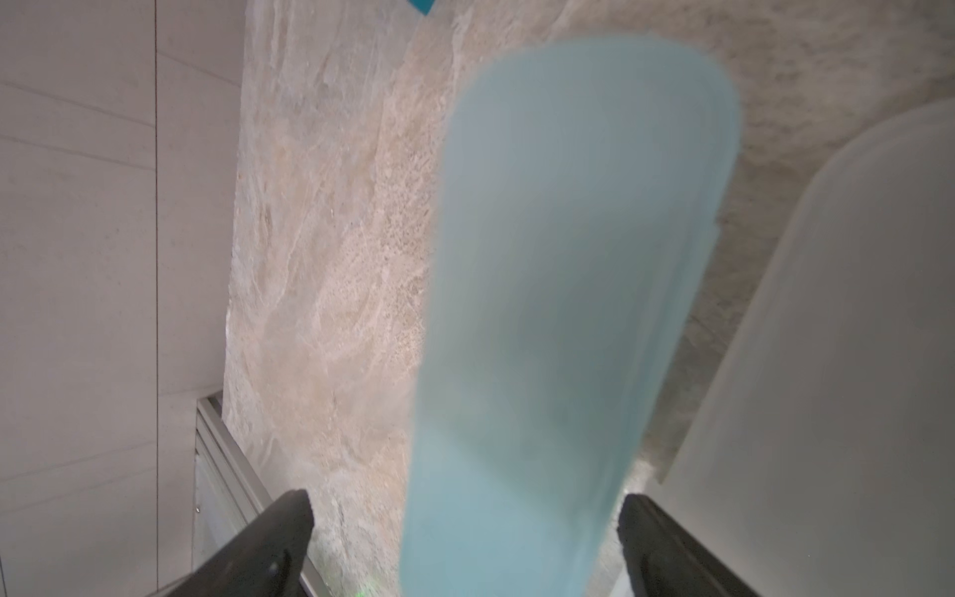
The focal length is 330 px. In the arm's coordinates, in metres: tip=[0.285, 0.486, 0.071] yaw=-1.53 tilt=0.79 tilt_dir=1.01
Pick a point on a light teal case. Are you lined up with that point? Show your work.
Light teal case: at (592, 144)
Going straight down, the gripper lands at: (544, 449)
Error right in the picture ≈ 0.017 m
Error up in the picture ≈ 0.105 m
Picture right, in the arm's axes = (cos(yaw), sin(yaw)) = (cos(-1.53), sin(-1.53)) = (0.041, -0.999)
Picture up, in the arm's axes = (-sin(yaw), cos(yaw)) = (0.999, 0.041)
Move = error right * picture right + error up * picture up = 0.017 * (0.041, -0.999) + 0.105 * (0.999, 0.041) = (0.106, -0.013) m
New position = tip + move = (0.285, 0.486) + (0.106, -0.013) = (0.391, 0.473) m
Length of the move = sqrt(0.106^2 + (-0.013)^2) = 0.107 m
Lined up (within 0.02 m)? 0.107 >= 0.02, so no
